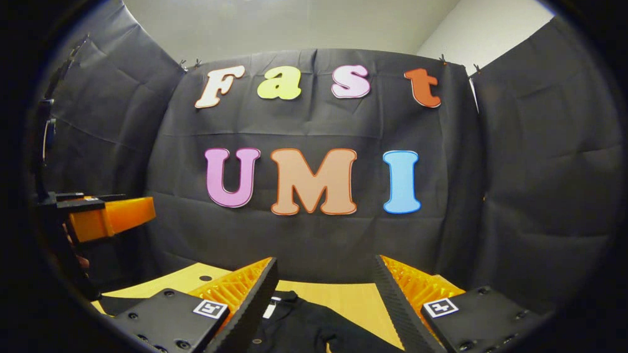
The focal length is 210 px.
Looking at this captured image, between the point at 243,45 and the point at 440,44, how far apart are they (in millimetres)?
2196

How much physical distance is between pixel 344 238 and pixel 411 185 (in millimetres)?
382

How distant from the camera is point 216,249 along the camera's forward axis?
0.837 m

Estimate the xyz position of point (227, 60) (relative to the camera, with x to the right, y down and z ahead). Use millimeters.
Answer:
(-582, -883, 1075)

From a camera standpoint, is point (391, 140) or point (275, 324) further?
point (391, 140)

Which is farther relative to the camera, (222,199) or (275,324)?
(222,199)

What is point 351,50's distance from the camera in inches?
38.60

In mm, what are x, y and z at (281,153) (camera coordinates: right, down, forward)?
(-143, -117, 892)

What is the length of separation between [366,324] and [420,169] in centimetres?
72.0

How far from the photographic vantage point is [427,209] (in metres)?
0.780

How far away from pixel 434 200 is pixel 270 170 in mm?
734

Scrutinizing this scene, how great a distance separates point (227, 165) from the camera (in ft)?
2.971

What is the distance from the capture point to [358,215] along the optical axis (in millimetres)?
823

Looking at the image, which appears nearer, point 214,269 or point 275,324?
point 275,324

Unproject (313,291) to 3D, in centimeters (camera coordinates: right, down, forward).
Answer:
(-0.6, 49.4, 66.6)

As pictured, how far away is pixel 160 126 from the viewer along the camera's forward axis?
1005mm

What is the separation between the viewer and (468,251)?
0.736 m

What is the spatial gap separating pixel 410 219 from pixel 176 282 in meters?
1.022

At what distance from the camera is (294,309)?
51.1 centimetres

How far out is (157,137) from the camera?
0.990 meters

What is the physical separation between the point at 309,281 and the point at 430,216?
0.619 meters
